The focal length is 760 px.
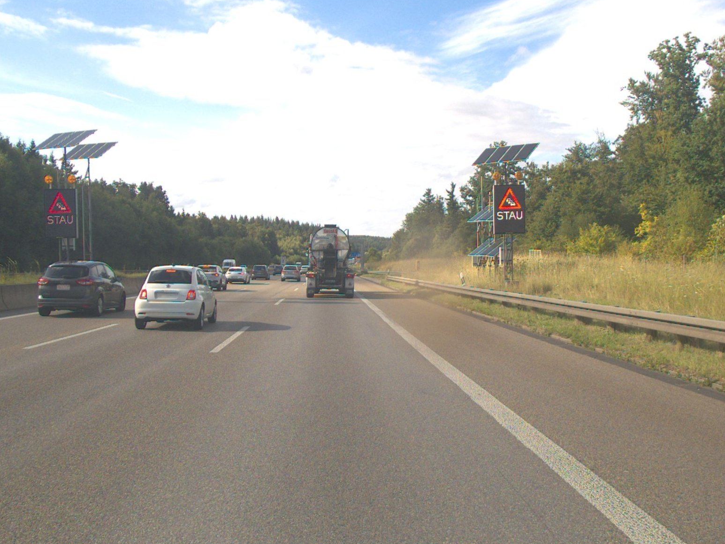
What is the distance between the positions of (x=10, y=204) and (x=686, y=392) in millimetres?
75399

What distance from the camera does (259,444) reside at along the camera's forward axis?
21.6ft

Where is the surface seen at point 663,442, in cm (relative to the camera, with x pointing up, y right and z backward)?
(-145, 267, -679)

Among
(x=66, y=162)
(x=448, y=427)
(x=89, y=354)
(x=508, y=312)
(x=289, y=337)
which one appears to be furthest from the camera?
(x=66, y=162)

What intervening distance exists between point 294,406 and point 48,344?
8309 millimetres

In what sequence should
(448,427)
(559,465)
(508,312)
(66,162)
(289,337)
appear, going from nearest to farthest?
(559,465) → (448,427) → (289,337) → (508,312) → (66,162)

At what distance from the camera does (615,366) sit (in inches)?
476

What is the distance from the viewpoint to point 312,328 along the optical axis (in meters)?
18.9

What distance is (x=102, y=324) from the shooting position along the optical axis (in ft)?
64.7

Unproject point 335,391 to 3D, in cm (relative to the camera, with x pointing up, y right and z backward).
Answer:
(-140, -34, -930)

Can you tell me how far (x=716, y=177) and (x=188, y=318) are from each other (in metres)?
64.0

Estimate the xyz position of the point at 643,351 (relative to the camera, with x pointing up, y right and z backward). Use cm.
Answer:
(-132, 490, -1334)

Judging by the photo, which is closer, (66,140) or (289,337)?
(289,337)

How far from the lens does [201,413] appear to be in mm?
7901

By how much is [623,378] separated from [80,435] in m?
7.47

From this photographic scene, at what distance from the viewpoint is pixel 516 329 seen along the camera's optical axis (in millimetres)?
19059

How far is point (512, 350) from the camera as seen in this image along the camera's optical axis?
1437 centimetres

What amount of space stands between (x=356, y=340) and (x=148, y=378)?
251 inches

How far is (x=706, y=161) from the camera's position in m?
65.1

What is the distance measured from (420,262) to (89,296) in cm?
5350

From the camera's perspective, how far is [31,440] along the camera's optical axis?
258 inches

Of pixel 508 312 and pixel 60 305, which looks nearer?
pixel 60 305

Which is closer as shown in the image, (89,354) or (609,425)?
(609,425)
